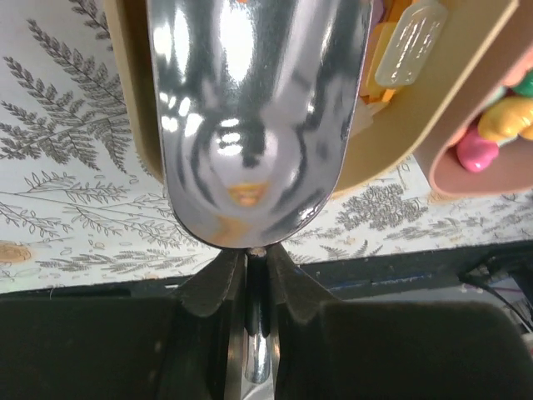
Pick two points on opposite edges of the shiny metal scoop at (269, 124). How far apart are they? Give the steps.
Real size: about 5.5 cm
Edges: (160, 124), (350, 124)
Size in the image = 350 - 160 = 190 px
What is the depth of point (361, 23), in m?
0.082
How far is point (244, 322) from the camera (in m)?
0.111
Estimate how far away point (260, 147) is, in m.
0.095
